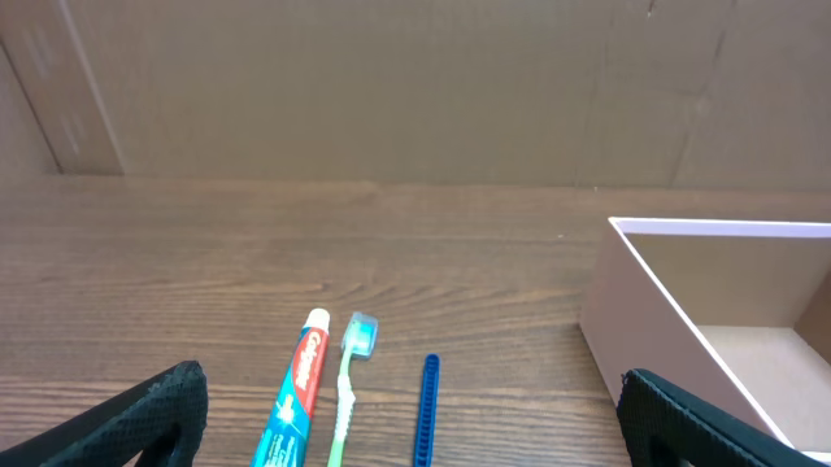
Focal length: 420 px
**Question:** Along the hand's own axes, what displacement gets it to the toothpaste tube at pixel 275,439? Use a full sentence.
**Answer:** Your fingertips get to the toothpaste tube at pixel 275,439 if you move the hand 8 cm left, 15 cm down and 10 cm forward.

**Question:** Let me know the depth of the toothbrush at pixel 361,330. Use a full sentence.
**Answer:** The depth of the toothbrush at pixel 361,330 is 33 cm.

**Question:** how much do we shift the wrist sideways to center the fingers on the toothbrush at pixel 361,330
Use a full sentence.
**Answer:** I need to move sideways to line up with the toothbrush at pixel 361,330, and the move is 4 cm left.

